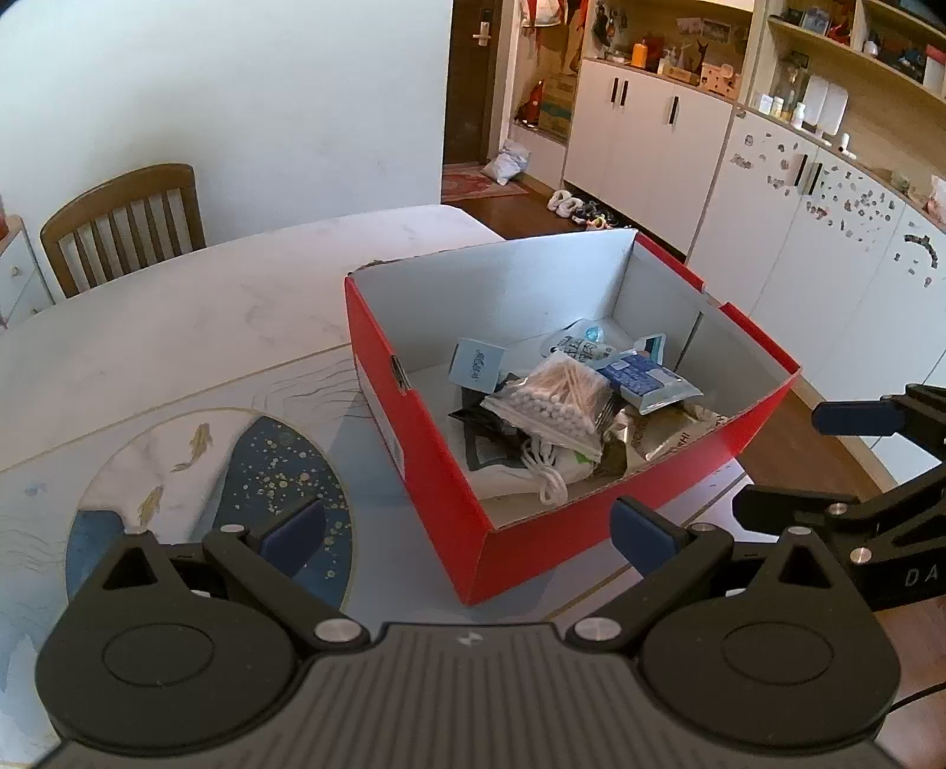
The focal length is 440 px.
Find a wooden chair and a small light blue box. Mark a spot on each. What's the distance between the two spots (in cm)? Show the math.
Wooden chair: at (125, 225), depth ≈ 81.3 cm
Small light blue box: at (478, 365), depth ≈ 29.0 cm
Difference in the image plane ≈ 97.7 cm
Depth difference = 81.3 − 29.0 = 52.3 cm
Total distance = √(difference in the image plane² + depth difference²) = √(97.7² + 52.3²) = 110.8 cm
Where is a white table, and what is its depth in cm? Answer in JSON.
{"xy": [178, 332], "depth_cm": 45.1}
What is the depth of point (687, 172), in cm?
167.2
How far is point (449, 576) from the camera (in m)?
0.283
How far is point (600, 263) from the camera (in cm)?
40.5
